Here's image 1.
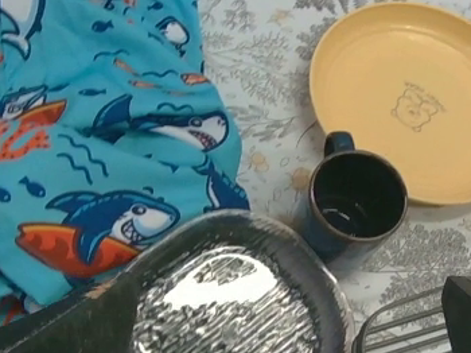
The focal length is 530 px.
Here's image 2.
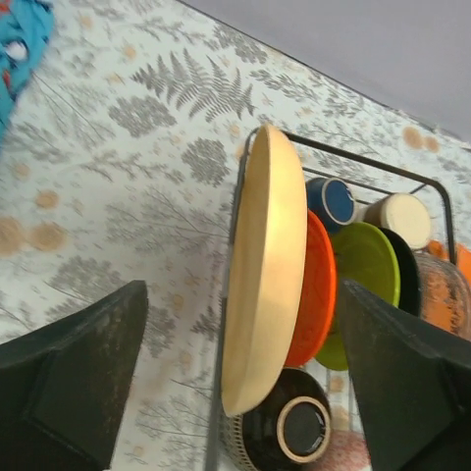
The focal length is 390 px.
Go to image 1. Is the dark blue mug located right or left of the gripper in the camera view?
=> Right
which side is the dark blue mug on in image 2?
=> Right
